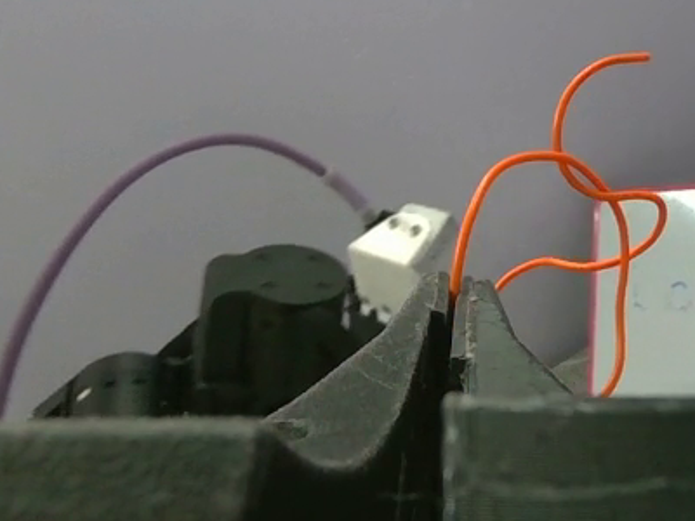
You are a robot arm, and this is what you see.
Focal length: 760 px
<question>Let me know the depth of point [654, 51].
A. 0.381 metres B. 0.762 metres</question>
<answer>B</answer>
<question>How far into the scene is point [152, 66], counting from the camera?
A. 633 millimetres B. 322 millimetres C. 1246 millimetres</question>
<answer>A</answer>
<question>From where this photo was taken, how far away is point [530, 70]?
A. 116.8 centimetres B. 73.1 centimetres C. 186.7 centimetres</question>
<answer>B</answer>
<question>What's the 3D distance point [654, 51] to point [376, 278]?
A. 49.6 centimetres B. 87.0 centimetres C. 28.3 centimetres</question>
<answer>A</answer>
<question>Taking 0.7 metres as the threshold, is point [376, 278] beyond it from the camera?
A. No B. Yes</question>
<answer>A</answer>
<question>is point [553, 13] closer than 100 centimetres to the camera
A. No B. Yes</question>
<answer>B</answer>
